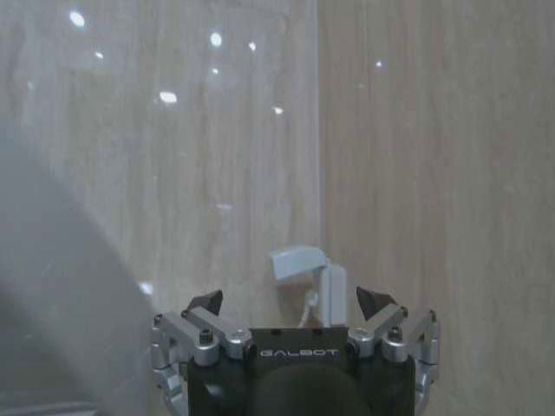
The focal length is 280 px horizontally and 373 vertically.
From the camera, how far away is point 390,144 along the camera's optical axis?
18.36 inches

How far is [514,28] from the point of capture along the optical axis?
270mm

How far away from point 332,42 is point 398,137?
0.376 meters

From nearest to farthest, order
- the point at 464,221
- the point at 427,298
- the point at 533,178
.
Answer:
1. the point at 533,178
2. the point at 464,221
3. the point at 427,298

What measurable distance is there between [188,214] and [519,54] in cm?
59.3

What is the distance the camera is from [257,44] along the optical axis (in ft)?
2.411

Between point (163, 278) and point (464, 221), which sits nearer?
point (464, 221)

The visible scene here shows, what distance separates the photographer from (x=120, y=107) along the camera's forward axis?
0.644 m

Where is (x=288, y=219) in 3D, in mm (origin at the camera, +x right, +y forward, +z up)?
(16, 685, -14)

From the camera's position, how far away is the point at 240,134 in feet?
2.275

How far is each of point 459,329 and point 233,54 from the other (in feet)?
2.147

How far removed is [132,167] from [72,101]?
0.560 feet

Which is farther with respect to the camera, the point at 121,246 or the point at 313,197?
the point at 313,197

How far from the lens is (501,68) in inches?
11.07

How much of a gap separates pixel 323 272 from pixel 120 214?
17.83 inches

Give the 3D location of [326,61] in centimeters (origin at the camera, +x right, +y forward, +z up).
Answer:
(12.1, 76.0, 30.5)

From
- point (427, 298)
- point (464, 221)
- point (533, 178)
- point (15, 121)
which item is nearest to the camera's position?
point (533, 178)

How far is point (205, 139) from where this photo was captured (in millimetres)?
675

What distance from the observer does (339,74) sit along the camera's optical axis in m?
0.681

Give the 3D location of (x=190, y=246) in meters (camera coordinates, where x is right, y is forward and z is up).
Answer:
(-0.208, 0.637, -0.059)

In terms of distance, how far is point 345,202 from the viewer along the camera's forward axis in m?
0.627

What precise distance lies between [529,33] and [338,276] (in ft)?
1.262

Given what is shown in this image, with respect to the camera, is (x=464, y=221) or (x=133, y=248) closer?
(x=464, y=221)
